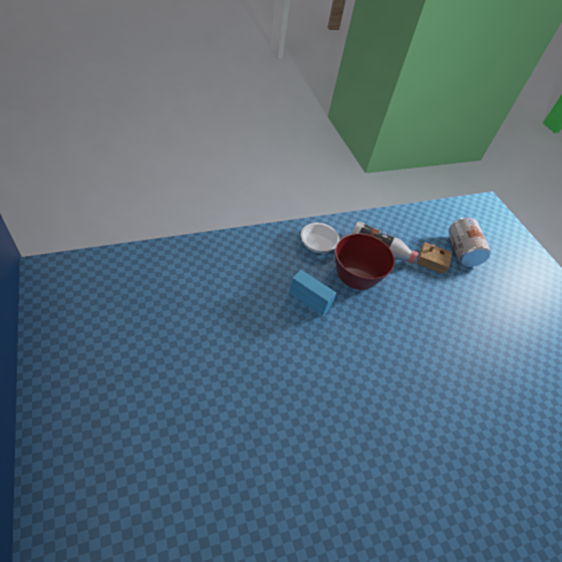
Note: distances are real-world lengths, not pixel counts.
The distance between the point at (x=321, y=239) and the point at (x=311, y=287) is 204 millimetres.
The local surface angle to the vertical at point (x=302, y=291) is 1 deg.
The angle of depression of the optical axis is 51 deg.
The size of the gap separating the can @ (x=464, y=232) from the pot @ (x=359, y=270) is 195 millimetres.
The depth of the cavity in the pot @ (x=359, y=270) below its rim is 59 millimetres.
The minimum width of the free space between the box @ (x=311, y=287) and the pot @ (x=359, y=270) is 61 millimetres.
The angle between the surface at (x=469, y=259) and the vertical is 0 deg.
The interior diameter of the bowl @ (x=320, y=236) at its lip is 86 millimetres.
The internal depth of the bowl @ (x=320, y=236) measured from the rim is 20 millimetres.
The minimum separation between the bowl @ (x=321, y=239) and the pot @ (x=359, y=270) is 16 millimetres.
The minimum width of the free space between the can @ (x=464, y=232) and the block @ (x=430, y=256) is 13 millimetres.
